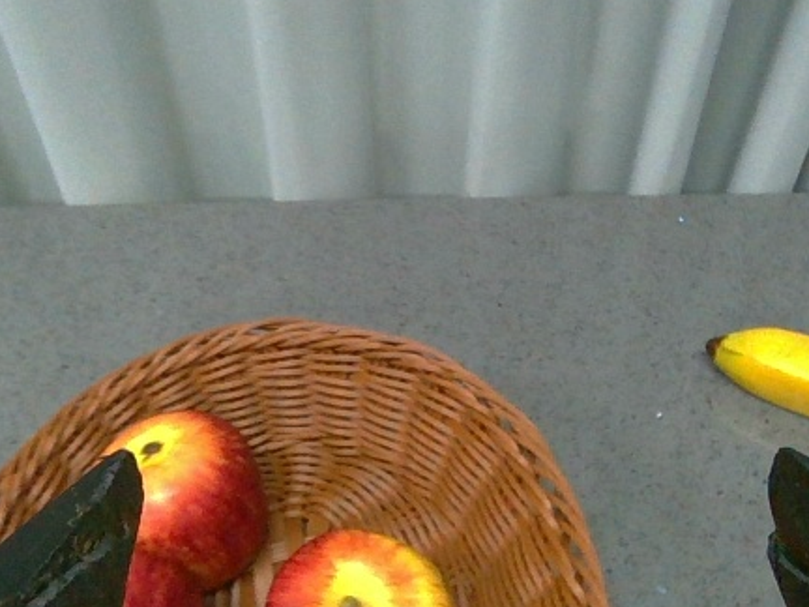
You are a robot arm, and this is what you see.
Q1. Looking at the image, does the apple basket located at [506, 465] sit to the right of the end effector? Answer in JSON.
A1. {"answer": true}

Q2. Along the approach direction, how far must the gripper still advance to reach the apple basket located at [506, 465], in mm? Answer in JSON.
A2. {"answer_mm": 154}

